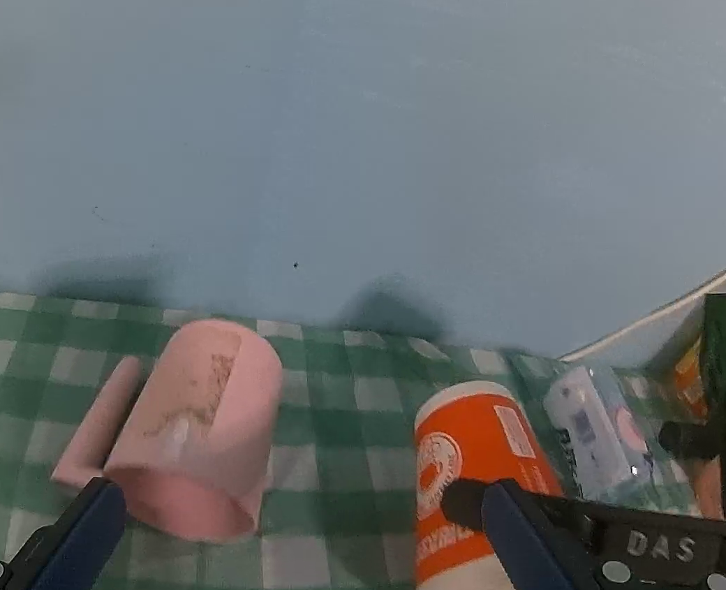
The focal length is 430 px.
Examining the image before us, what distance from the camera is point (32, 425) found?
0.591ft

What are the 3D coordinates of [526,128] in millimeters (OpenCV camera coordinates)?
(108, -110, 250)

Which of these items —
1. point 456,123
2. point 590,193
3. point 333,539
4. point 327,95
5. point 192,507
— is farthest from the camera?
point 590,193

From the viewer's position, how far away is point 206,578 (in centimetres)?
16.1

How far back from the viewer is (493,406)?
18.7 centimetres

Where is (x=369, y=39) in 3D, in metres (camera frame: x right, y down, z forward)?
(0.008, -0.139, 0.204)

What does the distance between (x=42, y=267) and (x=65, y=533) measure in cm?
26.2

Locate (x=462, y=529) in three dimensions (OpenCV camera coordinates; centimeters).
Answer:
(4.0, 8.6, 14.1)

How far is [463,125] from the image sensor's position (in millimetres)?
246

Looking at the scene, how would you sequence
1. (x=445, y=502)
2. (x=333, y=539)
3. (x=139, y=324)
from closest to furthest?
1. (x=445, y=502)
2. (x=333, y=539)
3. (x=139, y=324)

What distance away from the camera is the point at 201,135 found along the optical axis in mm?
222

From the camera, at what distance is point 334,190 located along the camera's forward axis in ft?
0.861

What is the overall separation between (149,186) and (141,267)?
65 mm

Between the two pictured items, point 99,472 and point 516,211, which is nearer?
point 99,472

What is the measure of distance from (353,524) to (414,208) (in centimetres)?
19.8

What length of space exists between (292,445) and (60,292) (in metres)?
0.211

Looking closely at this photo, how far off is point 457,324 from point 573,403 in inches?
4.63

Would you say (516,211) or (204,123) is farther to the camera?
(516,211)

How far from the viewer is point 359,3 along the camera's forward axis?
0.189 m

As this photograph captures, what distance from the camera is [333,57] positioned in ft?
0.682

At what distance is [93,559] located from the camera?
6.9 cm

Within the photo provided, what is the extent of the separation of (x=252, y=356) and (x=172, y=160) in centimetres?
12.8

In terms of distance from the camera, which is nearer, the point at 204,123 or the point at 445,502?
the point at 445,502
